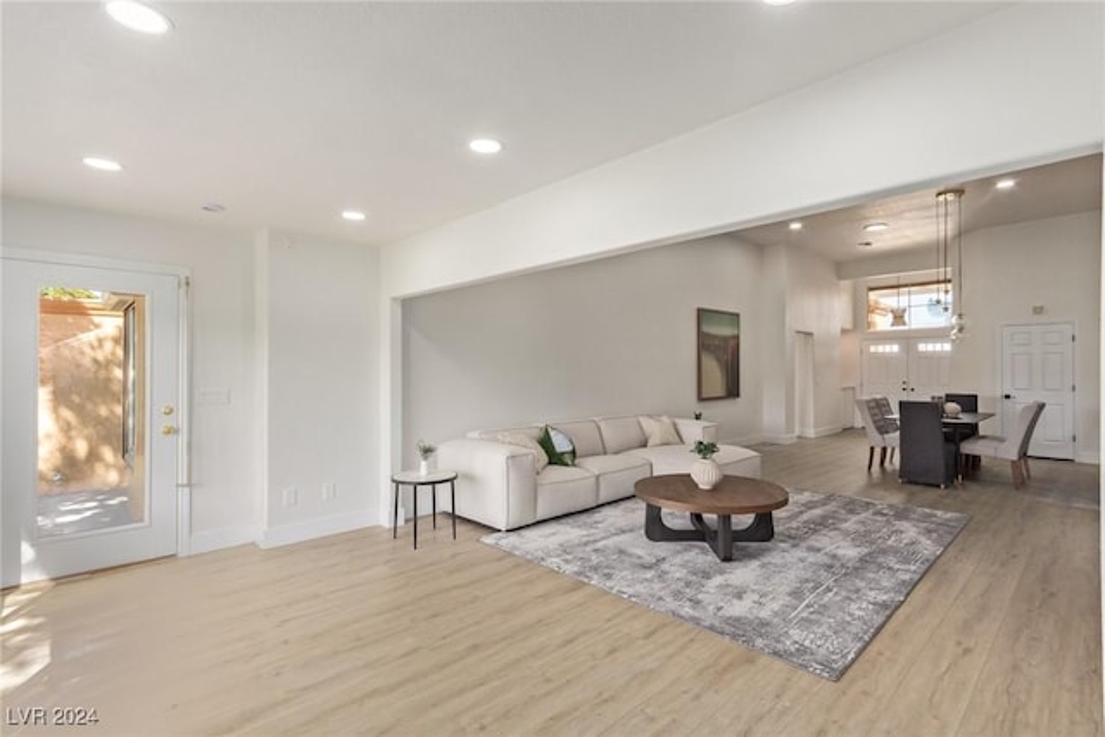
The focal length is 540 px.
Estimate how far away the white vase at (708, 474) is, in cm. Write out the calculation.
Opposite edges: (689, 473), (723, 473)
True size ~ 24.5 cm
Size in the image = 723 - 689 = 34 px
Distance = focal length * true size / size in the image = 540 * 24.5 / 34 = 389.1 cm
